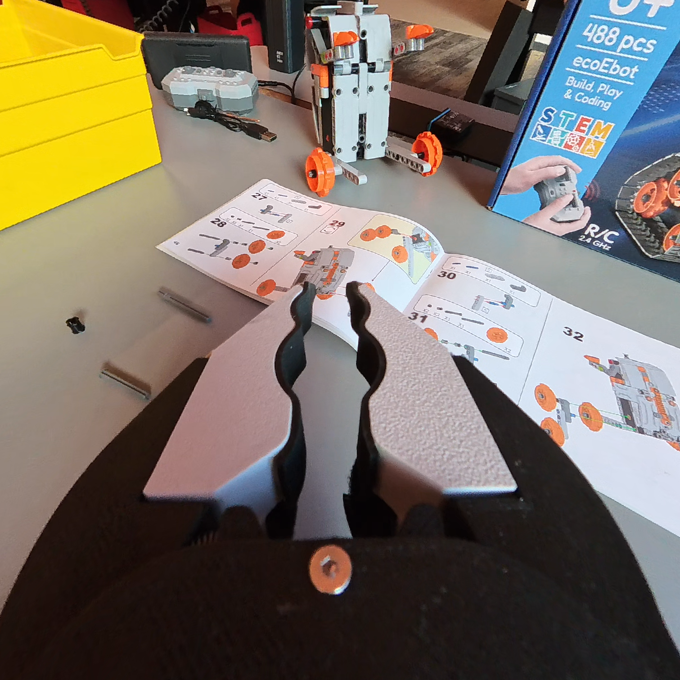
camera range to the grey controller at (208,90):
39.7 centimetres
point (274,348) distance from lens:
9.8 centimetres
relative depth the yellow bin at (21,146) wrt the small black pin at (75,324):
3.2 centimetres
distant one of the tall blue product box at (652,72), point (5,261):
Point (5,261)
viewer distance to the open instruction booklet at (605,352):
23.3 centimetres
